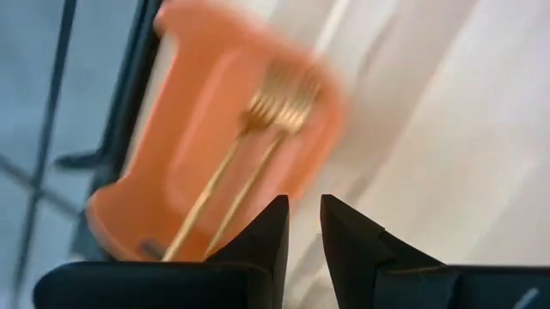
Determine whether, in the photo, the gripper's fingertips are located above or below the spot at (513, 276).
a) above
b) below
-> a) above
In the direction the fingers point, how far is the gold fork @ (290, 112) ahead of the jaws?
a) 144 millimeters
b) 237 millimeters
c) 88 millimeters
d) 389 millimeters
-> a) 144 millimeters
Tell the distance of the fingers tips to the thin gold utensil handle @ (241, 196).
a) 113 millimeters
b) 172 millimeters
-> b) 172 millimeters
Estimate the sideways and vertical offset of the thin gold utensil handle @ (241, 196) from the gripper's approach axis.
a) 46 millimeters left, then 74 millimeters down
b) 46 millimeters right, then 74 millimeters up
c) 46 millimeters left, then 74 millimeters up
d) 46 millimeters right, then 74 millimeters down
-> a) 46 millimeters left, then 74 millimeters down
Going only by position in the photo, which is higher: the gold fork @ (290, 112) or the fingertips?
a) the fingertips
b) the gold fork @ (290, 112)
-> b) the gold fork @ (290, 112)
